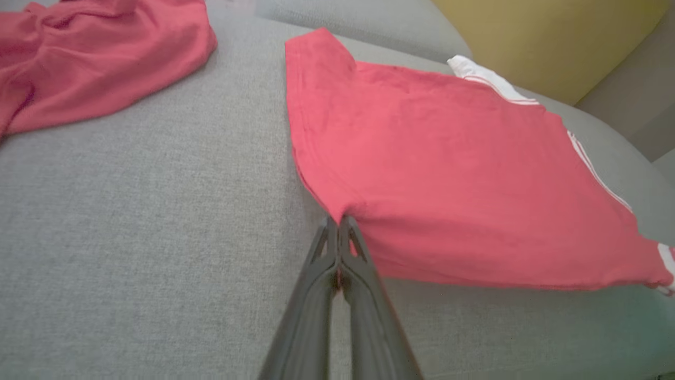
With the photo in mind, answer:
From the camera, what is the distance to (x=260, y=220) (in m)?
0.186

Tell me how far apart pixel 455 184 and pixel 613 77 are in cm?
82.2

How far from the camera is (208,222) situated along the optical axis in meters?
0.176

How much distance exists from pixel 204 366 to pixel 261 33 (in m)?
0.371

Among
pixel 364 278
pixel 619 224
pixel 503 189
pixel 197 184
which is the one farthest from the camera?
pixel 619 224

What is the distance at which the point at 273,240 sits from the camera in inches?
7.17

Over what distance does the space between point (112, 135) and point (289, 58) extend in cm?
18.0

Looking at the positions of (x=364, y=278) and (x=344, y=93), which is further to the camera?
(x=344, y=93)

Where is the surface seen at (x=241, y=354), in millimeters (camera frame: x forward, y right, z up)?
(153, -58, -92)

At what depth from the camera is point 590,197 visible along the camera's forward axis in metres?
0.300

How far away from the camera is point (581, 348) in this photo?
0.720ft

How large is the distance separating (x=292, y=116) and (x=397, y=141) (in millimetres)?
104

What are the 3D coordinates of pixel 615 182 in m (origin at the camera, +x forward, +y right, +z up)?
(0.367, 0.418, 0.027)

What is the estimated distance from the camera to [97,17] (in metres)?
0.188

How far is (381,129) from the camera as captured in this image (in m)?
0.261

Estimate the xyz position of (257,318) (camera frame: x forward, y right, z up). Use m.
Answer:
(0.161, -0.050, -0.074)

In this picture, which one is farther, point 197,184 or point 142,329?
point 197,184

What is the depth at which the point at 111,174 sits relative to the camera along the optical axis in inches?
6.86

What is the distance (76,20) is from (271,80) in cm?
15.8

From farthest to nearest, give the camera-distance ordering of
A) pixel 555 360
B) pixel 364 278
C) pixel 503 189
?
pixel 503 189, pixel 555 360, pixel 364 278

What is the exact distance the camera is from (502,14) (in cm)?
64.9

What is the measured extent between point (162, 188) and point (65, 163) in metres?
0.068

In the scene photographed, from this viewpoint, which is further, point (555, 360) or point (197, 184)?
point (555, 360)
